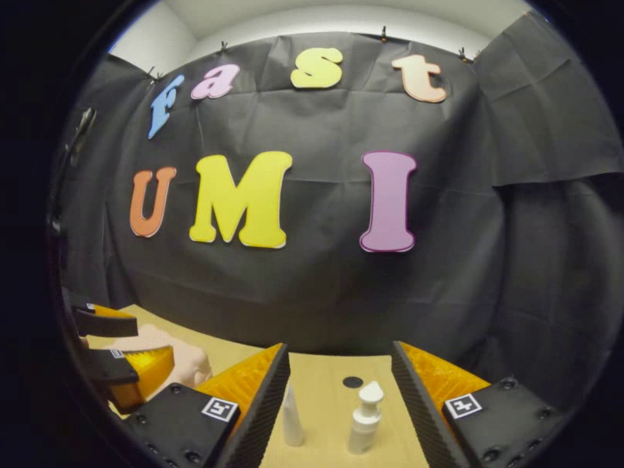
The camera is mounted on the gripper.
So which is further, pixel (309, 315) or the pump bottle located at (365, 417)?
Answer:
pixel (309, 315)
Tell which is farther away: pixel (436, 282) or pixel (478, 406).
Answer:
pixel (436, 282)
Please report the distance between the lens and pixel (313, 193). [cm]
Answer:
75.9 cm
